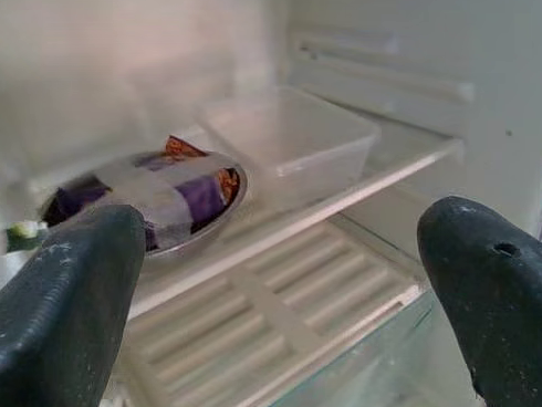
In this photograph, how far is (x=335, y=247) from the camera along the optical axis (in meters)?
0.539

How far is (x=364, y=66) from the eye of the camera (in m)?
0.481

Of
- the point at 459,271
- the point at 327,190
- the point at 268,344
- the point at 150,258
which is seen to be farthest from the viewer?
the point at 268,344

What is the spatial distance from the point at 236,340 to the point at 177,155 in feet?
0.630

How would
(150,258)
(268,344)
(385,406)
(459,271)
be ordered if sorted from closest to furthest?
(459,271) < (150,258) < (268,344) < (385,406)

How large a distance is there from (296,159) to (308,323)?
0.192 m

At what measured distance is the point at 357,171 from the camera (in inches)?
14.55

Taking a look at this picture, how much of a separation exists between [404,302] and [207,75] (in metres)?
0.337

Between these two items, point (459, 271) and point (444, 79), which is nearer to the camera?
point (459, 271)

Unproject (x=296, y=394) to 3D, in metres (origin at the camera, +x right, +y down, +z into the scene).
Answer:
(0.025, 0.183, 0.428)

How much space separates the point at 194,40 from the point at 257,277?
275 millimetres

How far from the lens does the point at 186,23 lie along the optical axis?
48.4cm

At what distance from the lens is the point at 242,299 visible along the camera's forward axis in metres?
0.483

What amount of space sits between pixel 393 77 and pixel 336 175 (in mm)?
161

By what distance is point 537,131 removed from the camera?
0.372 meters

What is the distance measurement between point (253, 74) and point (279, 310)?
11.32 inches

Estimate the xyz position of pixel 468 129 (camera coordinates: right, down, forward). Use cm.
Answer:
(18.2, -6.8, 41.8)

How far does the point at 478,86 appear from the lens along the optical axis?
0.395 m

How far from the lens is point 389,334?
49.1cm

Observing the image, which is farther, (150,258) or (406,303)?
(406,303)

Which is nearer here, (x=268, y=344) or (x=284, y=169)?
(x=284, y=169)

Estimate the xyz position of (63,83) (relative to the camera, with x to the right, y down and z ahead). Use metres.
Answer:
(-0.207, -0.120, 0.438)

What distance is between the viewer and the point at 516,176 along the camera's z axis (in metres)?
0.401
